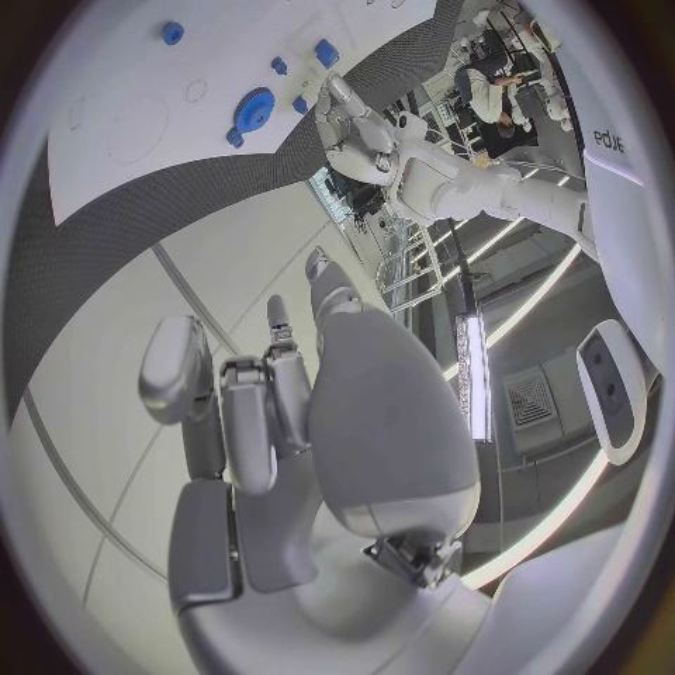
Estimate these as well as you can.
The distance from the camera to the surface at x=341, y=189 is 187 cm.
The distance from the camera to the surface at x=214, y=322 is 90 cm.
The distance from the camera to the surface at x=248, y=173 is 34 cm.
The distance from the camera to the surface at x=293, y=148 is 38 cm.
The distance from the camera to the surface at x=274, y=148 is 33 cm.
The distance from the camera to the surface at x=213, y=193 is 30 cm.
